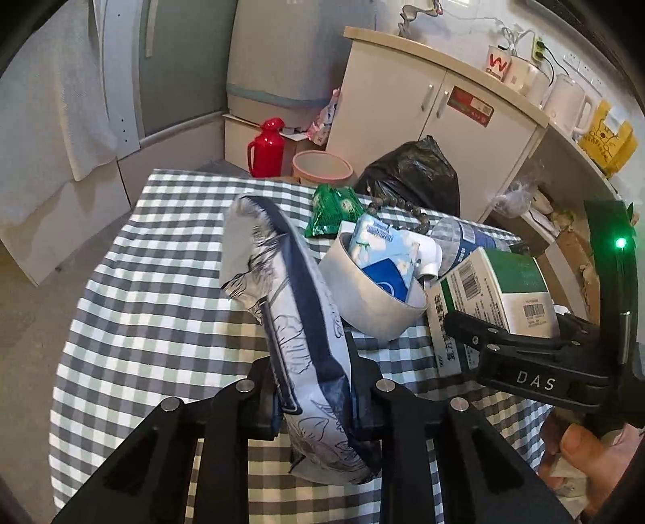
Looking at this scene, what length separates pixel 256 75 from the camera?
75.0 cm

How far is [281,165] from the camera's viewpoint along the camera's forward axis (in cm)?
92.6

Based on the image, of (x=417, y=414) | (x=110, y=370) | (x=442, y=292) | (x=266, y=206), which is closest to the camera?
(x=417, y=414)

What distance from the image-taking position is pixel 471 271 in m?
0.144

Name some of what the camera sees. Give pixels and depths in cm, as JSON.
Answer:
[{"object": "checked tablecloth", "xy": [153, 290], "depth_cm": 16.5}, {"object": "red flask", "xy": [264, 148], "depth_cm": 82.4}]

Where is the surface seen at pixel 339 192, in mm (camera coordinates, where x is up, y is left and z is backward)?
(82, -25, -231)

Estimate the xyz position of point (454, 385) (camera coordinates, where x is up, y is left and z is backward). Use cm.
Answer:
(-8.8, -11.5, -16.5)

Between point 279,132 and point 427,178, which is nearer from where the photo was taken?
point 427,178

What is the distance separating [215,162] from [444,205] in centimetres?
113.6

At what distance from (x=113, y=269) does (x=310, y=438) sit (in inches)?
7.96

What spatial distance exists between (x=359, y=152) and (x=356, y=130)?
0.299ft

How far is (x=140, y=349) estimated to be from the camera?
138mm

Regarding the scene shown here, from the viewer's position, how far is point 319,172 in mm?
951

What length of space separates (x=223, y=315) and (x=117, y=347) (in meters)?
0.089

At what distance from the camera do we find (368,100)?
714mm

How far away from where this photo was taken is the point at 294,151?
3.076ft

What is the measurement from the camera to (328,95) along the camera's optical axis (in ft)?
2.675

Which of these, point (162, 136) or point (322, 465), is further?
point (162, 136)
